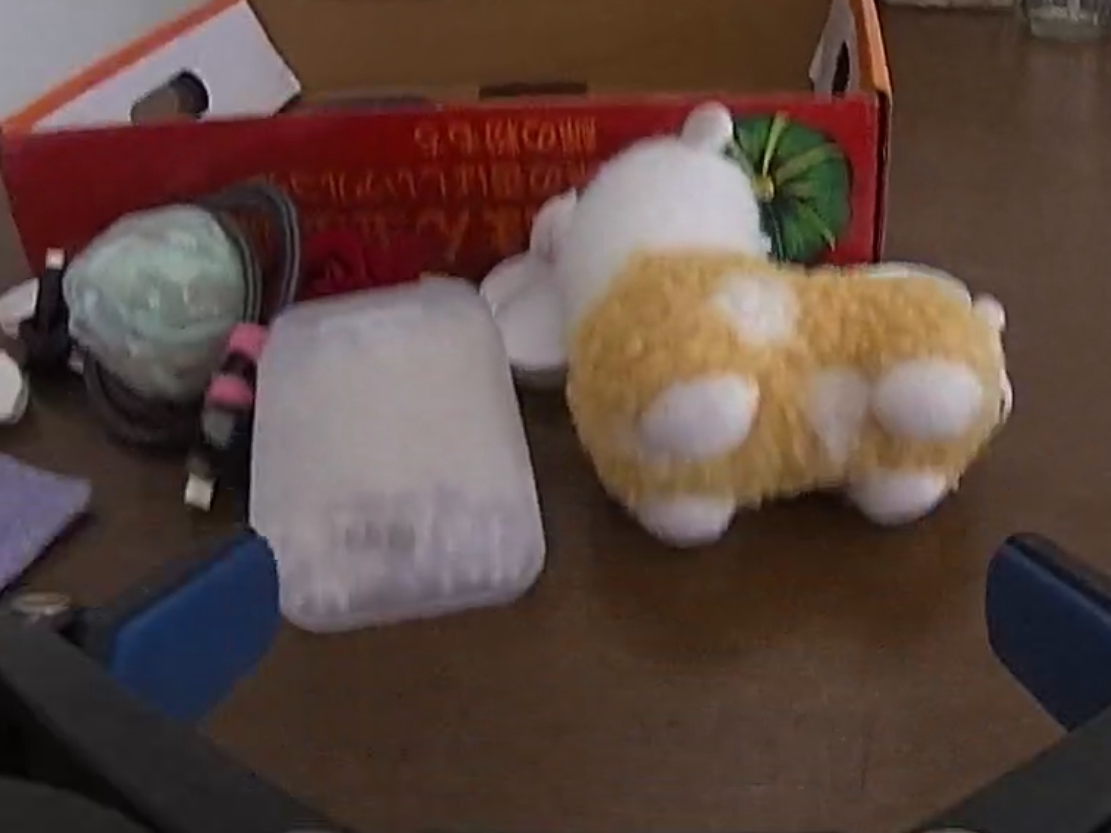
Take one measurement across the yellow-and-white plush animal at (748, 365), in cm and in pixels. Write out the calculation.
Physical size ≈ 11.8 cm
Opposite edges: (560, 237), (944, 498)
Apparent size = √((944 − 560)² + (498 − 237)²) = 464 px
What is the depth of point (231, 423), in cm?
28.4
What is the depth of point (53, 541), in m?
0.267
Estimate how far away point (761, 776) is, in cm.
19.5
